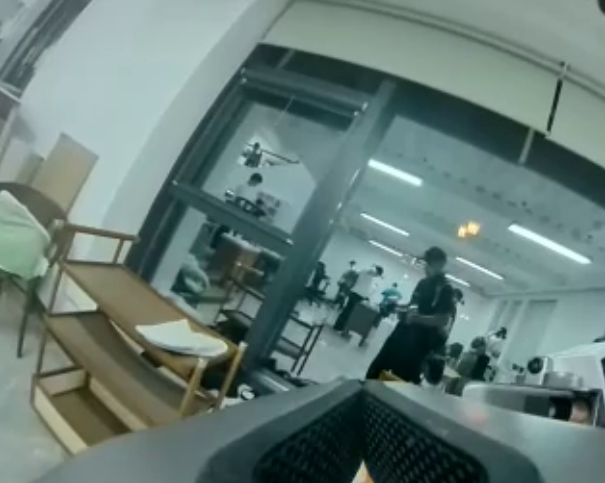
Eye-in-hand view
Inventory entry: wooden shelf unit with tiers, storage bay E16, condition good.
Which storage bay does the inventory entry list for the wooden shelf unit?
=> Bay E16
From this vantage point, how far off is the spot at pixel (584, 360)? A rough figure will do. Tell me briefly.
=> Maybe 0.18 m.
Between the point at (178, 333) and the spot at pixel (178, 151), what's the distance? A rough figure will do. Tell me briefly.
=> Best guess: 1.17 m.
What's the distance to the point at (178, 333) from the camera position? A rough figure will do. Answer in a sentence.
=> Its depth is about 0.77 m.
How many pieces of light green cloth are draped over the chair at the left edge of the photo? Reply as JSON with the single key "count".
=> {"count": 1}
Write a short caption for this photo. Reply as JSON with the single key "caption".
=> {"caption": "A tilted view of a wooden shelf unit beside a dark-framed glass partition, with people in a bright room beyond"}
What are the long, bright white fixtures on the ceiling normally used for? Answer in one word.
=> Lighting
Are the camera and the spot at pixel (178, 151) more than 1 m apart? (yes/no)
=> Yes
